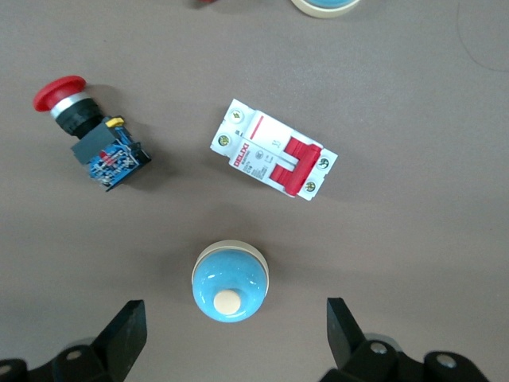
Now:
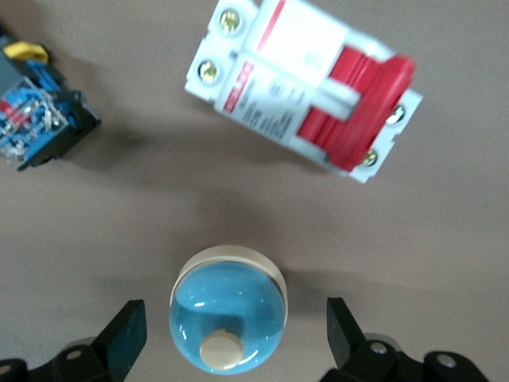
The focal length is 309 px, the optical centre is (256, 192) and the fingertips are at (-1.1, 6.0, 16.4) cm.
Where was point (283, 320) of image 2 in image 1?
[266, 285]
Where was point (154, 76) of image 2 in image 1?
[186, 133]
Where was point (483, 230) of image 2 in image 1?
[393, 230]
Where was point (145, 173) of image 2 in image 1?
[178, 193]
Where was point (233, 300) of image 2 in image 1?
[234, 272]
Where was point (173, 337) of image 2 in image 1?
[195, 296]
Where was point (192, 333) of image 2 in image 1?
[207, 292]
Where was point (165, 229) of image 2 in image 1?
[189, 226]
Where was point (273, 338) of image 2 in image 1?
[261, 296]
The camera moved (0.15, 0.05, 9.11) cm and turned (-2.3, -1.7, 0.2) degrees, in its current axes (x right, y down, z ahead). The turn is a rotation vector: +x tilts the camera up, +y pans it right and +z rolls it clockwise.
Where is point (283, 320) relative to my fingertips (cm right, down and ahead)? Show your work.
In image 1: (266, 285)
Lens distortion: small
Without the rotation = (266, 285) rotated by (2.3, 1.7, -0.2) degrees = (275, 272)
Disparity in y = 272 − 320 = -48 px
Pixels from centre = 272 − 192 = 80 px
Depth = (focal length × move down − pixels from centre × move ahead) ÷ disparity = (309 × 0.05 − 80 × 9.11) ÷ (-48) = (15.45 − 728.8) ÷ (-48) = -713.35 ÷ (-48) = 14.9 cm
Right of the camera = (x − centre x) × depth ÷ focal length = (283 − 256) × 14.9 ÷ 309 = 1.3 cm
Down from the camera = (y − centre y) × depth ÷ focal length = (320 − 192) × 14.9 ÷ 309 = 6.2 cm
Offset = (right, down, depth) − fingertips = (1.3, 6.2, 14.9) − (-1.1, 6.0, 16.4) = (2.4, 0.2, -1.5) cm
Between the fingers? maybe
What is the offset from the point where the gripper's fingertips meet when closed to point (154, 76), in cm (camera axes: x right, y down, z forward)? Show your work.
In image 1: (186, 133)
Lens distortion: small
Without the rotation = (186, 133) rotated by (2.3, 1.7, -0.2) degrees = (195, 121)
Disparity in y = 121 − 76 = 45 px
Pixels from centre = 121 − 192 = -71 px
Depth = (focal length × move down − pixels from centre × move ahead) ÷ disparity = (309 × 0.05 − (-71) × 9.11) ÷ 45 = (15.45 − (-646.81)) ÷ 45 = 662.26 ÷ 45 = 14.7 cm
Right of the camera = (x − centre x) × depth ÷ focal length = (154 − 256) × 14.7 ÷ 309 = -4.9 cm
Down from the camera = (y − centre y) × depth ÷ focal length = (76 − 192) × 14.7 ÷ 309 = -5.5 cm
Offset = (right, down, depth) − fingertips = (-4.9, -5.5, 14.7) − (-1.1, 6.0, 16.4) = (-3.8, -11.5, -1.7) cm
Between the fingers? no
